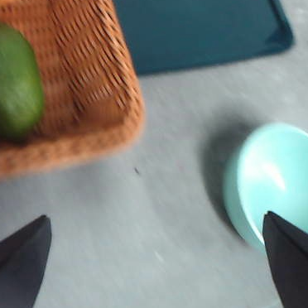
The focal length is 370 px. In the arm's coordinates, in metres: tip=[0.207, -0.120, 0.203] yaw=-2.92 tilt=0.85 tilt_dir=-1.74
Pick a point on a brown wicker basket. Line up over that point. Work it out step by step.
Brown wicker basket: pixel (86, 60)
Spot straight below the gripper: (62, 266)
Error right in the image ~ -0.003 m
Error up in the image ~ 0.155 m
Image right, in the arm's axes = (cos(yaw), sin(yaw)) = (cos(-2.92), sin(-2.92)) = (-0.976, -0.220)
Image up, in the arm's axes = (-sin(yaw), cos(yaw)) = (0.220, -0.976)
Move = error right * image right + error up * image up = -0.003 * (-0.976, -0.220) + 0.155 * (0.220, -0.976) = (0.037, -0.151) m
Target = tip + move = (0.207, -0.120) + (0.037, -0.151) = (0.244, -0.271) m
Length of the move = sqrt(0.037**2 + (-0.151)**2) = 0.155 m
Already lined up (within 0.02 m)? 0.155 >= 0.02, so no
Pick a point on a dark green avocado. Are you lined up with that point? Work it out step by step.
Dark green avocado: pixel (0, 80)
Spot straight below the gripper: (62, 266)
Error right in the image ~ -0.061 m
Error up in the image ~ 0.106 m
Image right, in the arm's axes = (cos(yaw), sin(yaw)) = (cos(-2.92), sin(-2.92)) = (-0.976, -0.220)
Image up, in the arm's axes = (-sin(yaw), cos(yaw)) = (0.220, -0.976)
Move = error right * image right + error up * image up = -0.061 * (-0.976, -0.220) + 0.106 * (0.220, -0.976) = (0.083, -0.090) m
Target = tip + move = (0.207, -0.120) + (0.083, -0.090) = (0.290, -0.210) m
Length of the move = sqrt(0.083**2 + (-0.090)**2) = 0.122 m
Lined up (within 0.02 m)? 0.122 >= 0.02, so no
